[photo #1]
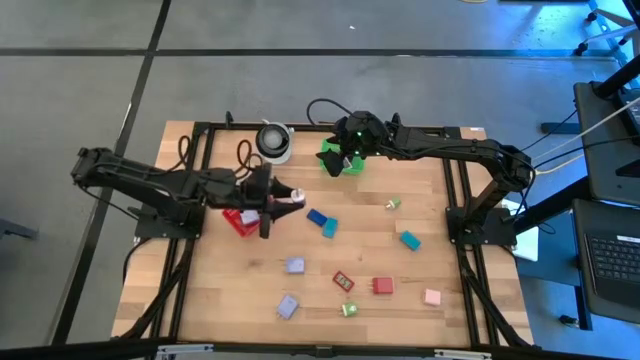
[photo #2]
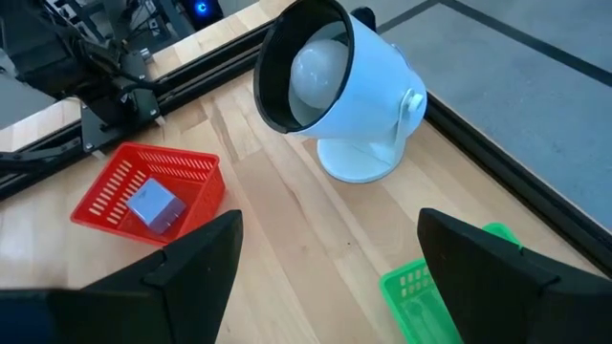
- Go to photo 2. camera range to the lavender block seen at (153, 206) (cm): 36.8
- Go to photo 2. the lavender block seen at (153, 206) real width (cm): 5.9
